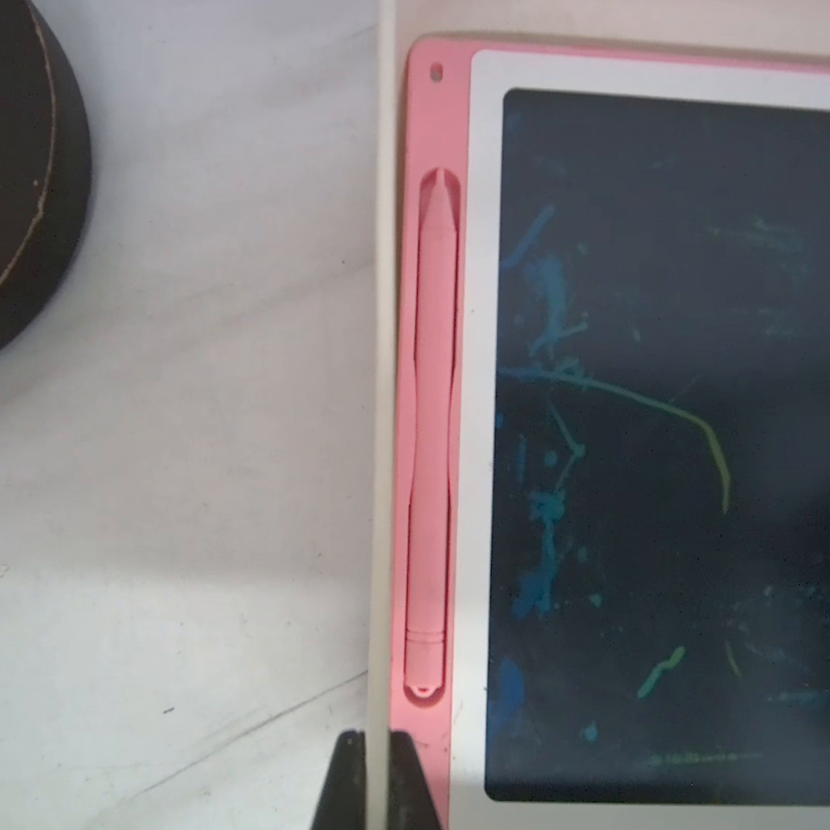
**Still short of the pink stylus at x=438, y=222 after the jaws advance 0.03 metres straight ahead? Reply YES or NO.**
YES.

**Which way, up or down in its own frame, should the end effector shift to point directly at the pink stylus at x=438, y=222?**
Move the gripper up.

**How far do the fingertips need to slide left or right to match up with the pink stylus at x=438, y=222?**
It's 1.7 centimetres to the right.

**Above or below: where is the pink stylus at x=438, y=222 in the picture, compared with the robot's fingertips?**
In the picture, the pink stylus at x=438, y=222 is above the robot's fingertips.

